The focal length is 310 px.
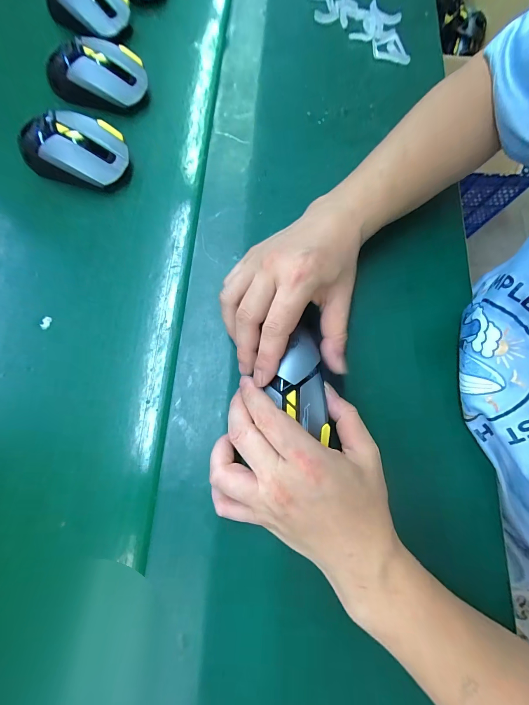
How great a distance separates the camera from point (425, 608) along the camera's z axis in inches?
7.50

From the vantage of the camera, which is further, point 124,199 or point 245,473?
point 124,199

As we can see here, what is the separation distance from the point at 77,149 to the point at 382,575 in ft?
1.480

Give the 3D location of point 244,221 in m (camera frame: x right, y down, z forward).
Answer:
(-0.021, -0.139, 0.324)

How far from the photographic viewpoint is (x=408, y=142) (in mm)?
283

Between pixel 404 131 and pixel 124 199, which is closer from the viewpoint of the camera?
pixel 404 131

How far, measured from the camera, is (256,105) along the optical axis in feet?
1.199

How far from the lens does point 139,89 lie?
35.7 centimetres

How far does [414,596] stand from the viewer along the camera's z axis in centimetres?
19.3

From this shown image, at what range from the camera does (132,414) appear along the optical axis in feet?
0.898

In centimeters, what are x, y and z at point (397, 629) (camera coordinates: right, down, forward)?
(8.4, 17.5, 19.2)

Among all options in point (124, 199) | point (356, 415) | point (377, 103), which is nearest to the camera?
point (356, 415)

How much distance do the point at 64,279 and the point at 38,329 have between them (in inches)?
2.19

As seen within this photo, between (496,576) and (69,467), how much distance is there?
36.2cm

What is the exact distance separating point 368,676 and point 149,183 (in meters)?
0.489

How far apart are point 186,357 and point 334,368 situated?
13.2 cm

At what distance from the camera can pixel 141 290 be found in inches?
11.98

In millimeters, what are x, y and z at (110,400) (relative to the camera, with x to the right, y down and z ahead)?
(-140, 43, 277)

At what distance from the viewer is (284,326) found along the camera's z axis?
0.223 m

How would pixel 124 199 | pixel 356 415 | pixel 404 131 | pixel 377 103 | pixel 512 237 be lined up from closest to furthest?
pixel 356 415, pixel 404 131, pixel 124 199, pixel 377 103, pixel 512 237

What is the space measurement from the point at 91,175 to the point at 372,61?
0.394 meters

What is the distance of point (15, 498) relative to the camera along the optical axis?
0.254 metres

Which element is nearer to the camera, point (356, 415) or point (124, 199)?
point (356, 415)
